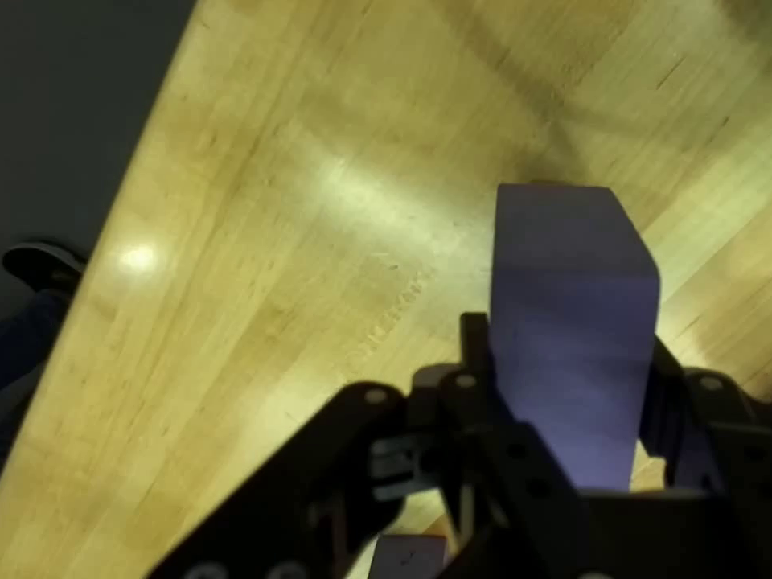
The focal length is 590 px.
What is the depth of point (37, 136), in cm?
123.0
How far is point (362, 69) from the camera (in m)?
0.207
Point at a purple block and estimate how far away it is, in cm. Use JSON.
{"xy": [576, 330], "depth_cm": 13.1}
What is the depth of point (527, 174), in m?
0.217
